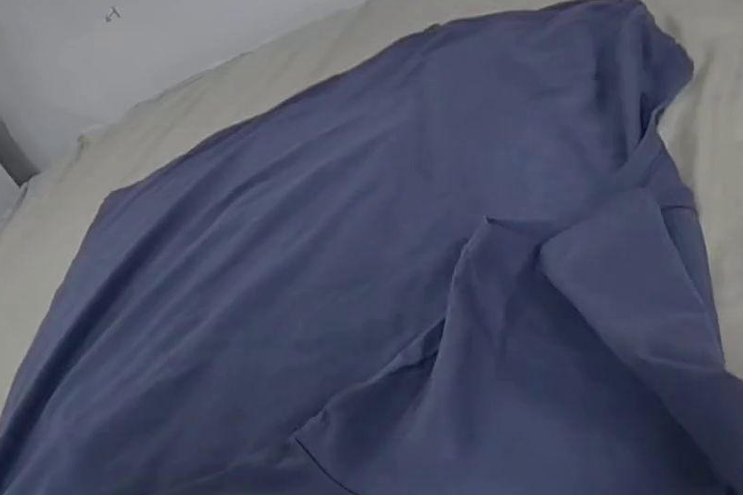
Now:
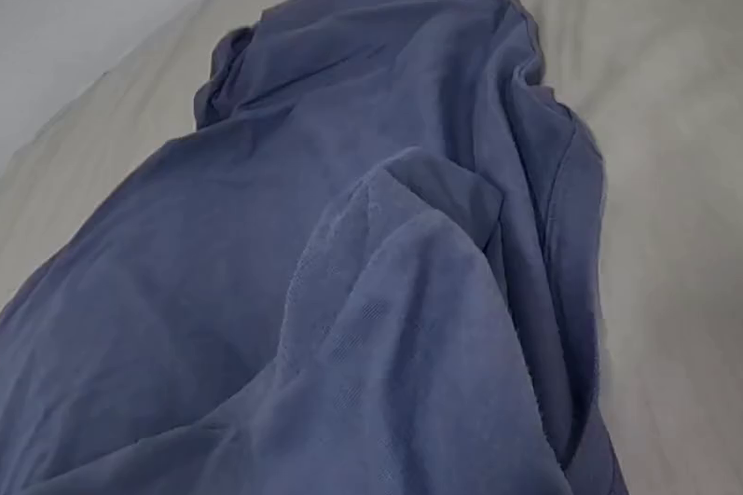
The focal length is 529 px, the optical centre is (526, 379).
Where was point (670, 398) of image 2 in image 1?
out of view
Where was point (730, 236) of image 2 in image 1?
out of view
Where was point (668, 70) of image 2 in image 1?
out of view
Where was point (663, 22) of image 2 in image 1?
out of view
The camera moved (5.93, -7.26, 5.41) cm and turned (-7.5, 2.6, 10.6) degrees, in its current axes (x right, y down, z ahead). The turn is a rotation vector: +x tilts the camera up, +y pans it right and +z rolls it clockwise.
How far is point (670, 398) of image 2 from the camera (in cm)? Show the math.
Same point in image 1: out of view, so can't triangulate
Estimated depth: about 14.8 cm
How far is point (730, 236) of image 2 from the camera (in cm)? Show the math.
Same point in image 1: out of view, so can't triangulate
Estimated depth: about 16.1 cm
